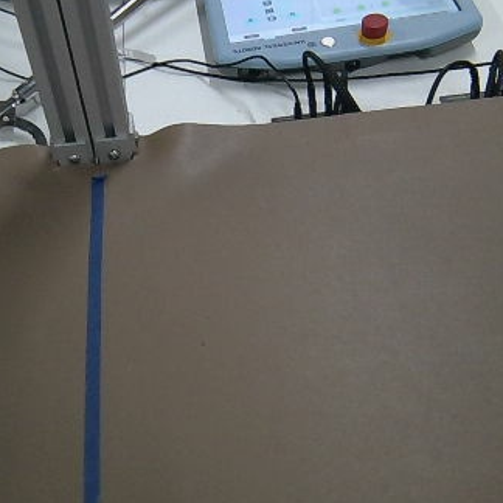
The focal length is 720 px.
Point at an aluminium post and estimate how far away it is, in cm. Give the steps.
Location: (70, 36)
Edge pixels: (23, 44), (114, 26)
Size in the image = sqrt((114 - 23)**2 + (44 - 26)**2) = 93 px
Actual size ~ 6.5 cm
Distance from the camera = focal length * actual size / size in the image = 720 * 6.5 / 93 = 50.3 cm
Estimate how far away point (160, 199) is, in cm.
56.5
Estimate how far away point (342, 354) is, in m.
0.465
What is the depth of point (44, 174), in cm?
59.3
